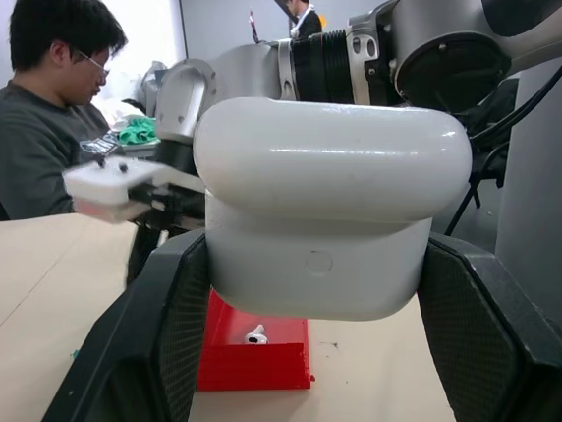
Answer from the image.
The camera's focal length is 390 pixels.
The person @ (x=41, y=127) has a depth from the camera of 0.856 m.
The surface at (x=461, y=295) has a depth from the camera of 0.074 m.
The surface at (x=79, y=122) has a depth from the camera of 0.934 m.
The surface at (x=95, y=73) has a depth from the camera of 0.915 m.
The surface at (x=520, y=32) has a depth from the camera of 0.232 m.
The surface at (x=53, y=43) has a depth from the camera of 0.867 m.
